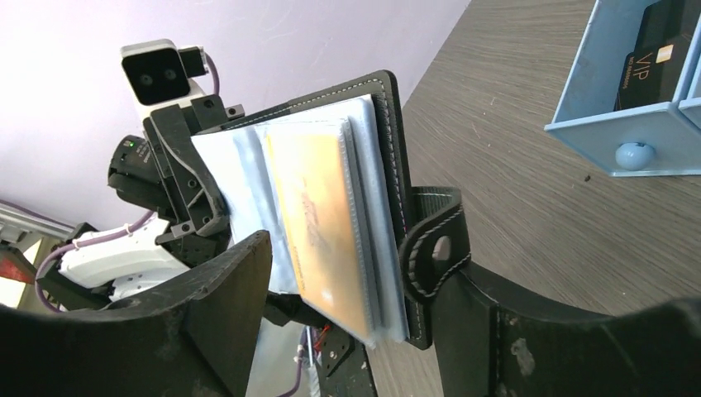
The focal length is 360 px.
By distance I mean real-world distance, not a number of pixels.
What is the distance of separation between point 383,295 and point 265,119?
0.095 meters

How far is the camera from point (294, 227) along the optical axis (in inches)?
6.47

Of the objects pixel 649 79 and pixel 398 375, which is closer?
pixel 649 79

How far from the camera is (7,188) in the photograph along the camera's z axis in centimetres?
68.3

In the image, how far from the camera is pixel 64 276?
0.448m

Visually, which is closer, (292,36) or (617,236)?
(617,236)

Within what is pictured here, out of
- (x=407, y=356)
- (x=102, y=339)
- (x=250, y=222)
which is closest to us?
(x=102, y=339)

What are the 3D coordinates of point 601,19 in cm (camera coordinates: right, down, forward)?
(18.0, -13.0, 25.6)

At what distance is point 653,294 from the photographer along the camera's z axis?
0.215 meters

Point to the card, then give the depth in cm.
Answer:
[318, 223], 14.6 cm

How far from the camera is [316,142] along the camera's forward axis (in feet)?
0.423

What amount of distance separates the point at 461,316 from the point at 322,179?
6.9 cm

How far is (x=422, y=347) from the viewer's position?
13.1cm

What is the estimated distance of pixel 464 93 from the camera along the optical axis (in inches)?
19.76

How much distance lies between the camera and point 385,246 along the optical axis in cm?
12.6

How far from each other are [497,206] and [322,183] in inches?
10.69

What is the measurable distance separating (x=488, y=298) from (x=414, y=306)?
50mm

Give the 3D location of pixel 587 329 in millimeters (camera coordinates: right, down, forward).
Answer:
(30, 17, 45)
